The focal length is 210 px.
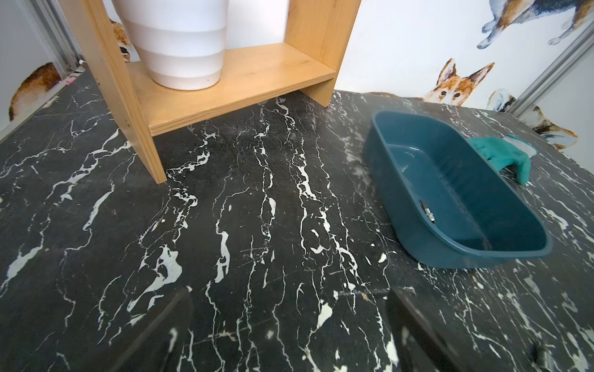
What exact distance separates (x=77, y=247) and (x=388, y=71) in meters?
0.66

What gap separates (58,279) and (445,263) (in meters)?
0.38

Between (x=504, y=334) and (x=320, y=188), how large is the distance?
246 mm

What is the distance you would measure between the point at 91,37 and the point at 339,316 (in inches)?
12.10

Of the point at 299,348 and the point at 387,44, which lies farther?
the point at 387,44

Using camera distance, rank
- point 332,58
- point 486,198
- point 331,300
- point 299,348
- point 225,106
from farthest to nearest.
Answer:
point 332,58 > point 486,198 > point 225,106 > point 331,300 > point 299,348

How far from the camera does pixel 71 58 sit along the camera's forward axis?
43.0cm

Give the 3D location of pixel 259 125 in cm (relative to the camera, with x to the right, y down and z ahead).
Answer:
(-5.6, -9.6, 37.9)

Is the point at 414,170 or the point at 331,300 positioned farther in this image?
the point at 414,170

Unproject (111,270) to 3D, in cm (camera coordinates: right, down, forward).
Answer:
(-16.9, 7.9, 19.6)

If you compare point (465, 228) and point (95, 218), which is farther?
point (465, 228)

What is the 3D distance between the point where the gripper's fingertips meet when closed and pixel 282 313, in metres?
0.12

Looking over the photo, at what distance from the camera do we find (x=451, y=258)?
0.22 meters

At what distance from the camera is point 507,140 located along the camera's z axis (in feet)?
1.59

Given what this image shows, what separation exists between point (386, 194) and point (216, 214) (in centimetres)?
22.7

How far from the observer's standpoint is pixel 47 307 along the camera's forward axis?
0.563ft

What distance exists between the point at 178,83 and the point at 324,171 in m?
0.23

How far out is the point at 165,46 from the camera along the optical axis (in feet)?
0.72

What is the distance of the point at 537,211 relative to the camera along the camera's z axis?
1.169 feet

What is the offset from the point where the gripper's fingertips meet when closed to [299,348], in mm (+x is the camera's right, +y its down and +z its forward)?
(8, 87, 87)

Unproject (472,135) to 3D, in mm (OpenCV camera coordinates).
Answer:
(436, -102, 497)

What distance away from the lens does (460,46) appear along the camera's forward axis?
51.7cm

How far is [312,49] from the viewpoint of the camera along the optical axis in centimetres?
42.4

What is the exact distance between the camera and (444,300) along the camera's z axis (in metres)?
0.23

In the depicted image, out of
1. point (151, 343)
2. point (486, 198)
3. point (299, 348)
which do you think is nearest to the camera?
point (151, 343)

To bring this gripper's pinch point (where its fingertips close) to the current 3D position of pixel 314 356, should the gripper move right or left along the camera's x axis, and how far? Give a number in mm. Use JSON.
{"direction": "right", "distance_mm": 21}

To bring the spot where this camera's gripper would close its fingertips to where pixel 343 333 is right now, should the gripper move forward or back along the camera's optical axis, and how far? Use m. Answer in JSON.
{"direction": "forward", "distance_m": 0.100}
